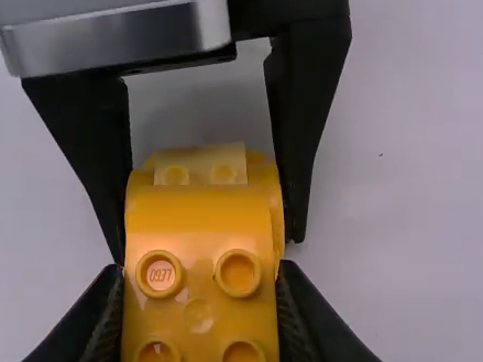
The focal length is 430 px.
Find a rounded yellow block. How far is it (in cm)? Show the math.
Location: (198, 240)
Edges: (124, 265), (279, 269)
Size in the image = sqrt((279 - 124)^2 + (269 - 265)^2) = 155 px
Actual size ≈ 3.2 cm
Distance = focal length * actual size / size in the image = 430 * 3.2 / 155 = 8.9 cm
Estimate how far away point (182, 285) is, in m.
0.09
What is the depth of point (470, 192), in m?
0.17
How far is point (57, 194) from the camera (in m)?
0.20
